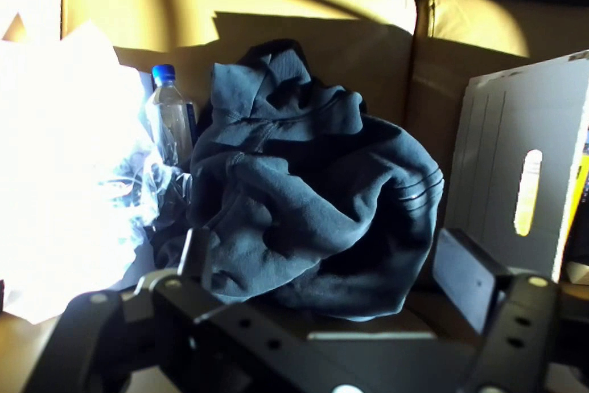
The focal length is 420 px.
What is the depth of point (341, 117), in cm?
53.4
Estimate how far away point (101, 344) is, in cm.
9.3
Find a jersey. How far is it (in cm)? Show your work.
Pixel: (291, 211)
Edges: (190, 162), (441, 196)
Apparent size = sqrt((441 - 190)**2 + (196 - 162)**2) = 253 px
Actual size ~ 31.2 cm
Depth = focal length * actual size / apparent size = 420 * 31.2 / 253 = 51.8 cm
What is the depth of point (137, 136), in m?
0.59
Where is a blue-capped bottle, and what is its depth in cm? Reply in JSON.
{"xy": [174, 113], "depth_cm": 61.2}
